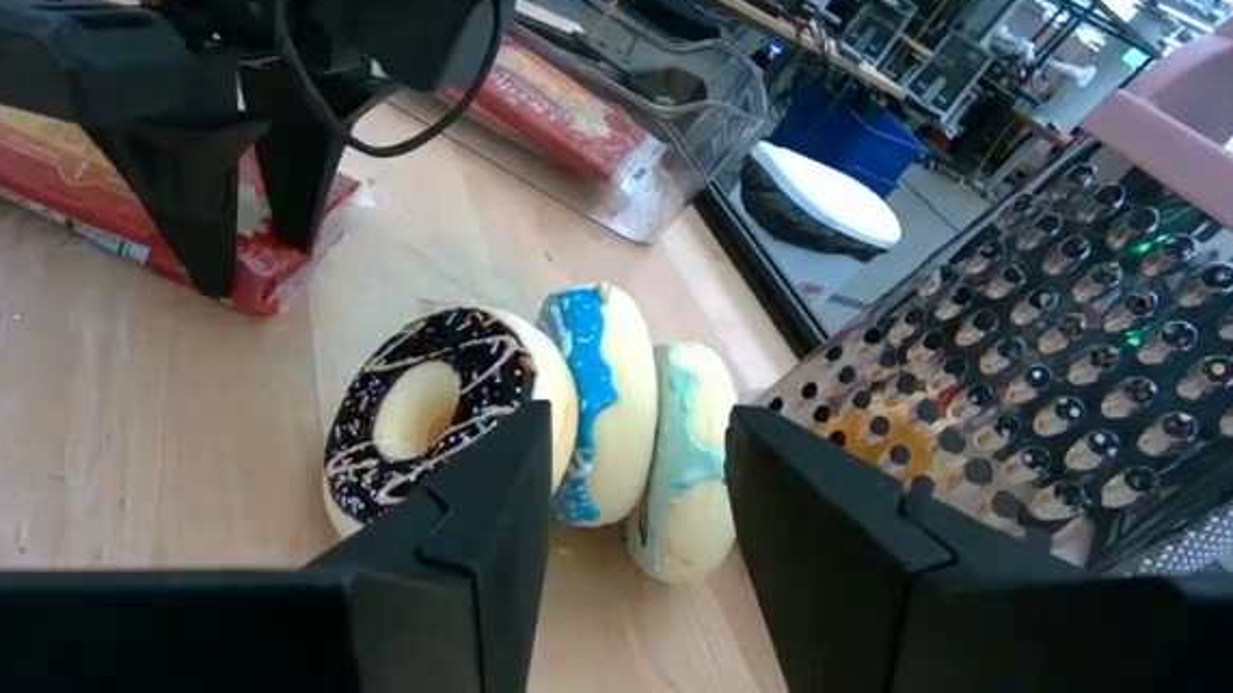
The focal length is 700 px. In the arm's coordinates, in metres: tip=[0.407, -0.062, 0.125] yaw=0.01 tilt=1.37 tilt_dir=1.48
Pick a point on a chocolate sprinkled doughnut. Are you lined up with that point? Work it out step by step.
Chocolate sprinkled doughnut: pixel (426, 424)
Where the gripper would land if it went straight down: below the image
Gap right in the image ~ -0.018 m
Gap up in the image ~ 0.071 m
Image right, in the arm's axes = (cos(yaw), sin(yaw)) = (cos(0.01), sin(0.01)) = (1.000, 0.010)
Image up, in the arm's axes = (-sin(yaw), cos(yaw)) = (-0.010, 1.000)
Move = gap right * image right + gap up * image up = -0.018 * (1.000, 0.010) + 0.071 * (-0.010, 1.000) = (-0.019, 0.071) m
Target = tip + move = (0.407, -0.062) + (-0.019, 0.071) = (0.388, 0.009) m
Length of the move = sqrt((-0.019)**2 + 0.071**2) = 0.073 m
Lined up (within 0.02 m)? 0.073 >= 0.02, so no
